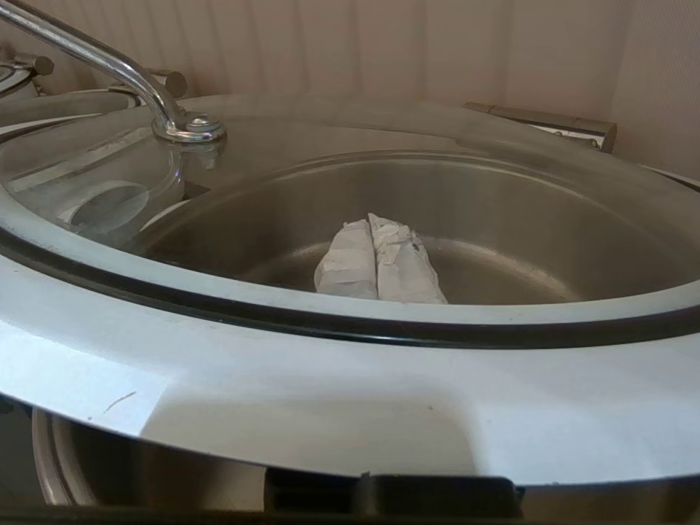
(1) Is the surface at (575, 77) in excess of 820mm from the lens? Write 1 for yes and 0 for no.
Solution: 0
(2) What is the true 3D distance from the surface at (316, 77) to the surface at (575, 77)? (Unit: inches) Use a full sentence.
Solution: As the crow flies, the surface at (316, 77) to the surface at (575, 77) is 10.1in.
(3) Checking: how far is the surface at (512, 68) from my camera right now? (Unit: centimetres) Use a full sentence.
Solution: From the viewpoint of this photo, the surface at (512, 68) is 35.7cm away.
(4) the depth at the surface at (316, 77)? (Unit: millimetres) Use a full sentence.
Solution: The distance from the camera to the surface at (316, 77) is 489mm.
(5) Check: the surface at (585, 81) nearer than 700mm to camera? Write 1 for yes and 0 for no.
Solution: 1
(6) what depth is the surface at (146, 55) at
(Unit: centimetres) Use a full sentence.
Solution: Measured from the camera, the surface at (146, 55) is 67.4cm away.
